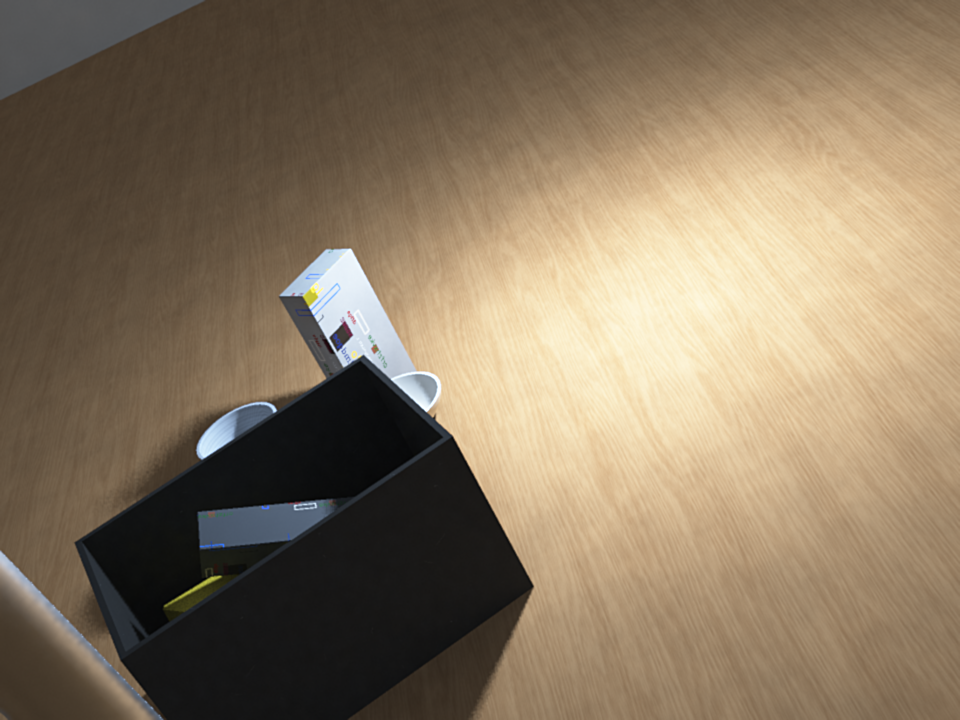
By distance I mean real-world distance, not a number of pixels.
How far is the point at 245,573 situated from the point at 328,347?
0.44m

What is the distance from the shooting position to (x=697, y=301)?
55.16 inches

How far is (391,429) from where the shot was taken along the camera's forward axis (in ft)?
4.15

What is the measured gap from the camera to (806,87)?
1.70 meters

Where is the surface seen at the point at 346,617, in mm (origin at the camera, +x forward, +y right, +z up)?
(1076, -106, -204)

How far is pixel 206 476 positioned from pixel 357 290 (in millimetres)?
325

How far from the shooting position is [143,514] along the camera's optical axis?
118.5 centimetres

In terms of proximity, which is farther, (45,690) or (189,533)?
(189,533)

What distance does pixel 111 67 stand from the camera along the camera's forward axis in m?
3.35

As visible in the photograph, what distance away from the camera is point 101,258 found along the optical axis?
2253 millimetres

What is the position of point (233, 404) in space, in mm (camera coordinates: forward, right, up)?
(1639, -298, -54)

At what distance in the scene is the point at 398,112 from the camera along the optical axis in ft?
7.33

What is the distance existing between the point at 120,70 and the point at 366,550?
8.217 ft

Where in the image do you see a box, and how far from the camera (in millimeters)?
(343, 316), 1434 millimeters

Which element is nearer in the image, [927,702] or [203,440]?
[927,702]

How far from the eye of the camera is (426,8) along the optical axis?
2.65 meters

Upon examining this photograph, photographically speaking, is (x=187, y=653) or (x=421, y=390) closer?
(x=187, y=653)

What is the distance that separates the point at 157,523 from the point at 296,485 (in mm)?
128
